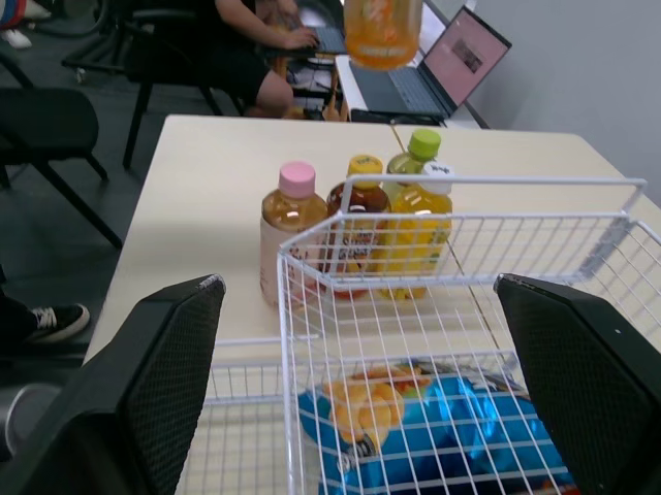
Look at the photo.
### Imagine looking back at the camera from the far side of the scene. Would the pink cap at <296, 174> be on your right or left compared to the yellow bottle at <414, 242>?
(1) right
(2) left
1

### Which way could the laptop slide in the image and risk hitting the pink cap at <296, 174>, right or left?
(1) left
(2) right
1

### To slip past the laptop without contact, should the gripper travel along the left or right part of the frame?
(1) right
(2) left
2

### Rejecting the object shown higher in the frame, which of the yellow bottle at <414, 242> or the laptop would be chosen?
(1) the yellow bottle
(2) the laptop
1

